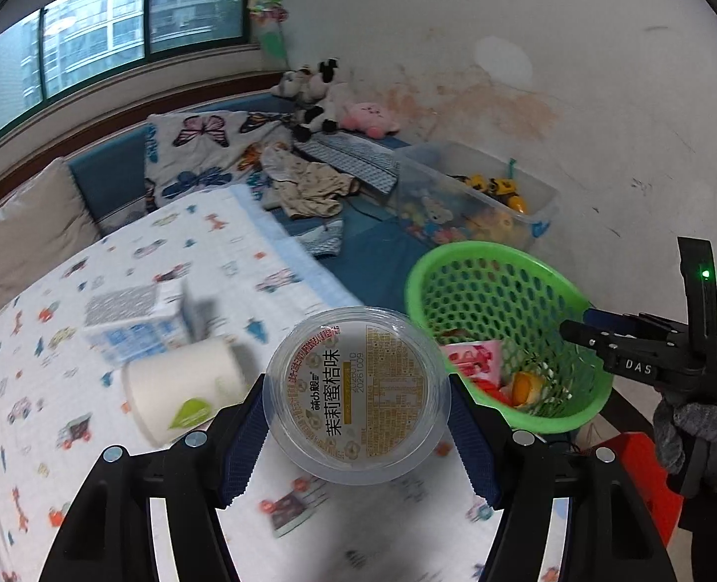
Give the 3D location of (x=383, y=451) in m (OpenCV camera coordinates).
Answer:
(0.009, 0.059, 0.102)

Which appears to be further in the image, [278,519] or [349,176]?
[349,176]

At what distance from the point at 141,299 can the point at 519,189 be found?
3.114 ft

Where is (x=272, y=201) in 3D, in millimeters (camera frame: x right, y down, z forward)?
(-292, -304, 982)

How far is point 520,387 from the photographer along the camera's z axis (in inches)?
15.01

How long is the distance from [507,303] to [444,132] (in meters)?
0.782

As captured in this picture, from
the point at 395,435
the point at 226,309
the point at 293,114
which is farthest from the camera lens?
the point at 293,114

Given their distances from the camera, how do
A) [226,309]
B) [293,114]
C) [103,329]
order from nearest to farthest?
1. [103,329]
2. [226,309]
3. [293,114]

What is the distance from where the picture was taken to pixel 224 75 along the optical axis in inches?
54.53

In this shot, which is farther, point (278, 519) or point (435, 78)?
point (435, 78)

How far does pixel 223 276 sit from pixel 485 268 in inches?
13.51

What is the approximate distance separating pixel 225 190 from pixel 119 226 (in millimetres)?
779

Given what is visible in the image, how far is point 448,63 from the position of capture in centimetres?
78.2

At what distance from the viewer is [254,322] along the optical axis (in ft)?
0.924

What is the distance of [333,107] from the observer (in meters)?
1.054

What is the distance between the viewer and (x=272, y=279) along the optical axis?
1.060 ft

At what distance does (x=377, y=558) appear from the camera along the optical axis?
0.144 meters

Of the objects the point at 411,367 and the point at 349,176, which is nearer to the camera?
the point at 411,367

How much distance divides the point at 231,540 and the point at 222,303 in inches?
8.88

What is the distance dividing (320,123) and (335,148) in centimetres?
13.7

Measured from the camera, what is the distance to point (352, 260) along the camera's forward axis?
32.36 inches

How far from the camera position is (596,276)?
0.740 m

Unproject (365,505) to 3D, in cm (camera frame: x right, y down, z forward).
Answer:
(0.5, 14.7, 17.3)
